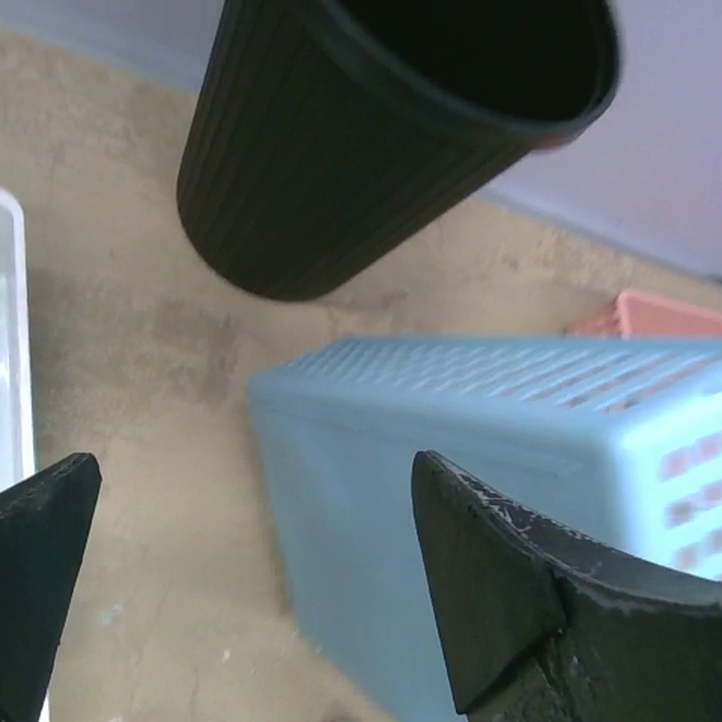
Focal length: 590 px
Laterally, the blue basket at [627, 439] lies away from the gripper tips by 11.3 cm to the right.
